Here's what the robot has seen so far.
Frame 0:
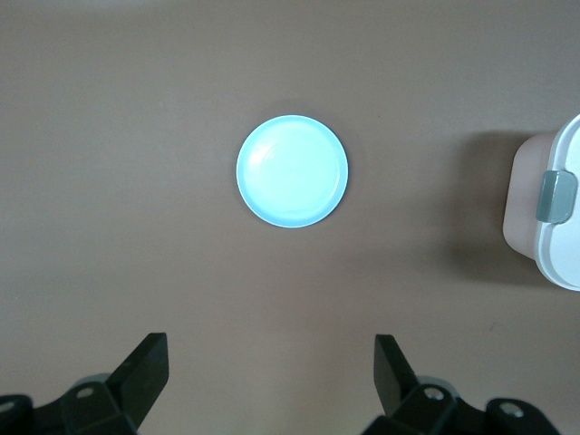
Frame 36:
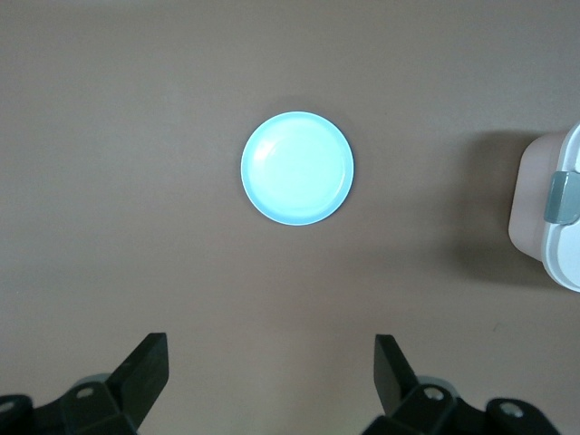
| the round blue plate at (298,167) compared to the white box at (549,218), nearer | the white box |
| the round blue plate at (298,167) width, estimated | 18cm |
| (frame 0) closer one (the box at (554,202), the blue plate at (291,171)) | the box |
